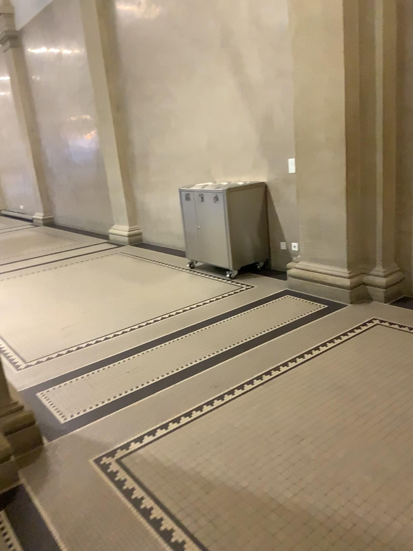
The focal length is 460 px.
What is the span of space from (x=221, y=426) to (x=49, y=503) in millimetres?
915

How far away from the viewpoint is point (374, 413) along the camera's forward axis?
2422 mm

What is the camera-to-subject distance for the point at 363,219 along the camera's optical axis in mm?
3992

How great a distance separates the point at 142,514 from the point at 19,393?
4.16ft

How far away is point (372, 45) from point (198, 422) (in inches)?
125

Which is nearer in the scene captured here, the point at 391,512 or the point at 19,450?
the point at 391,512

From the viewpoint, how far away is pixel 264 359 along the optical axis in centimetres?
317

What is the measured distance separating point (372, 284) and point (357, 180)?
2.97 feet

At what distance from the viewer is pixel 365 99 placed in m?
3.76

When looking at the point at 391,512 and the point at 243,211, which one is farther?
the point at 243,211

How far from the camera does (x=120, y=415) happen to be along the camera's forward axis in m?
2.66

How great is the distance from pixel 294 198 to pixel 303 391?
224 centimetres

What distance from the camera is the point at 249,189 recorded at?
4.91 metres

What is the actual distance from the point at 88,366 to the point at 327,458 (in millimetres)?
1855

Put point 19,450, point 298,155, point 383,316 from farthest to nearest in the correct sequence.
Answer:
point 298,155 → point 383,316 → point 19,450

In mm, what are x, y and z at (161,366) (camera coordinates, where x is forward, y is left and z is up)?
(3215, 311, -678)

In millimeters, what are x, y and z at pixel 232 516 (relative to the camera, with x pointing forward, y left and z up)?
(1853, -109, -1001)

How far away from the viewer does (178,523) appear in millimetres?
1850

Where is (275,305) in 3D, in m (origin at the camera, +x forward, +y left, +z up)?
(4.16, -0.64, -0.33)

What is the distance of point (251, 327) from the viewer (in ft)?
12.3

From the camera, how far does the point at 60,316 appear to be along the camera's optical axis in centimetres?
441

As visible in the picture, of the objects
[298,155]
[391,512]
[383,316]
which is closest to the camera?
[391,512]
